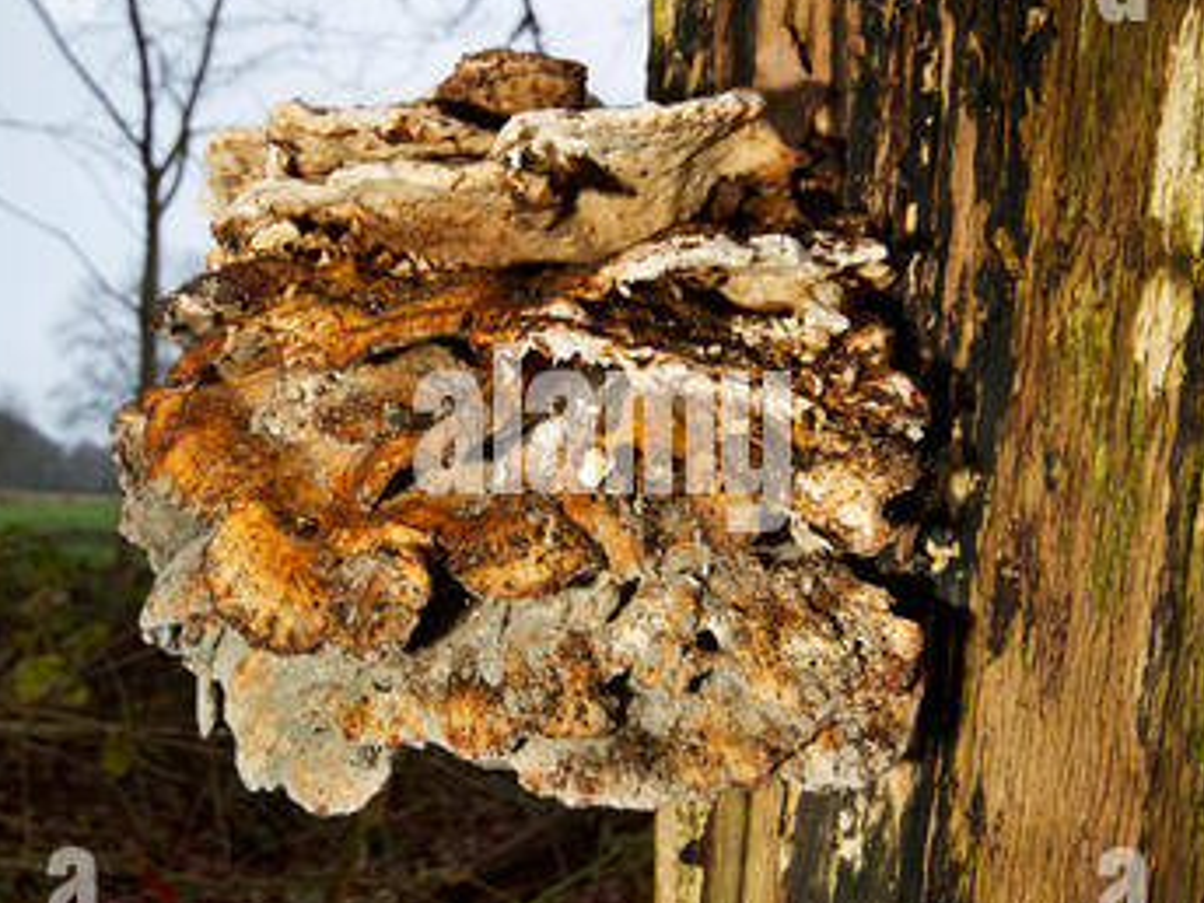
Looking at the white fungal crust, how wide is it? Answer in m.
Roughly 0.200 m.

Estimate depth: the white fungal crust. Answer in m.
Roughly 0.248 m.

